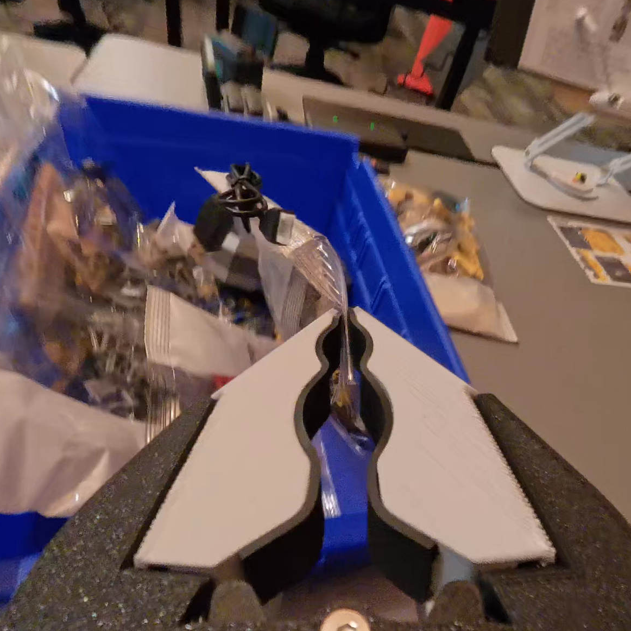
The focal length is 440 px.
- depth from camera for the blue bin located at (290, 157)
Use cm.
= 36.1
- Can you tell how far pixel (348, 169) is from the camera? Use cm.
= 36.8
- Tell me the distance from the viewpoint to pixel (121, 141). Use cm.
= 33.5
